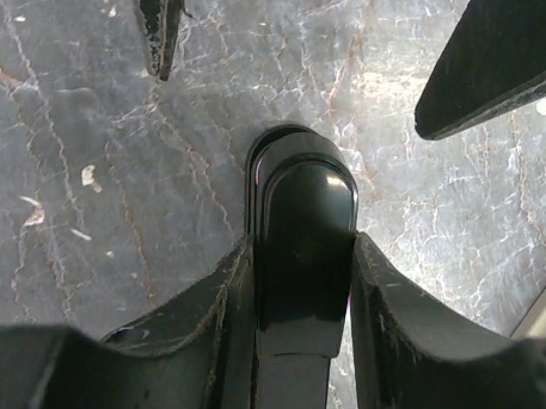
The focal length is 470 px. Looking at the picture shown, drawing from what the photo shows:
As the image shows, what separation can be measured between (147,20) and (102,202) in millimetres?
118

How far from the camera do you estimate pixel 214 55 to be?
0.621ft

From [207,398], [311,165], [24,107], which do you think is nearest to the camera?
[207,398]

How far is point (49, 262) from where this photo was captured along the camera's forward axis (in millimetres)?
189

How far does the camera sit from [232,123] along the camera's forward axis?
0.19 metres

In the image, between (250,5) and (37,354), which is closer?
(37,354)

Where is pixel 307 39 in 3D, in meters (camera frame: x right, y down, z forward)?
(0.015, -0.069, 0.193)

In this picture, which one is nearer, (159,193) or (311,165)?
(311,165)

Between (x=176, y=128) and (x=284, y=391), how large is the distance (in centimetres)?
10.7

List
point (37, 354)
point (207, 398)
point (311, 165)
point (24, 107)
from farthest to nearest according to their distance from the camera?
1. point (24, 107)
2. point (311, 165)
3. point (207, 398)
4. point (37, 354)

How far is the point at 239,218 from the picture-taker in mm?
197

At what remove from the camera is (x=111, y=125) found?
0.613 feet

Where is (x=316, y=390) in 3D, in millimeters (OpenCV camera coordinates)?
(14, 61, 155)

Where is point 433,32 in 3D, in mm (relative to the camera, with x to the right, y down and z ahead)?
(71, -76, 200)

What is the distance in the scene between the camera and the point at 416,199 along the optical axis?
206 mm

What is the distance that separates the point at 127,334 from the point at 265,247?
0.191 ft

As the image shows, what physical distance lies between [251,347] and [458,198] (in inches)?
4.83

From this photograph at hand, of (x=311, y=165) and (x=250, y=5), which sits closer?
(x=311, y=165)

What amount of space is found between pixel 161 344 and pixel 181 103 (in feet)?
0.45

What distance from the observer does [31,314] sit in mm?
190

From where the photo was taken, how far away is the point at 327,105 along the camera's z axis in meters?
0.20

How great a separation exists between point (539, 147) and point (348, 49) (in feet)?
0.34

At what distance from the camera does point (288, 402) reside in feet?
0.51
